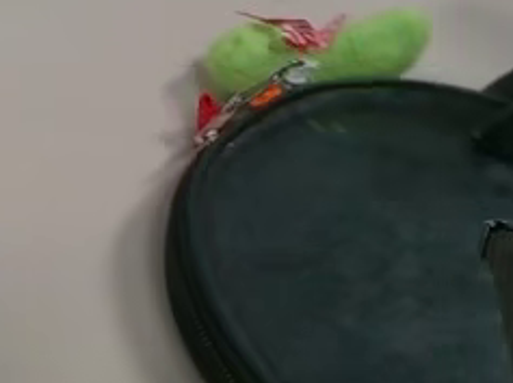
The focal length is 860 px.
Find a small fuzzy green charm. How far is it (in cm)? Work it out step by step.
Position in the image: (377, 46)
Edges: (205, 62), (428, 34)
Size in pixels = sqrt((428 - 205)^2 + (62 - 34)^2) = 225 px
True size: about 8.6 cm
Depth = focal length * true size / size in pixels = 860 * 8.6 / 225 = 32.9 cm
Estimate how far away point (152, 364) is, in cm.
21.0
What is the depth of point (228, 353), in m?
0.20
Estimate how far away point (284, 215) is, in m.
0.25
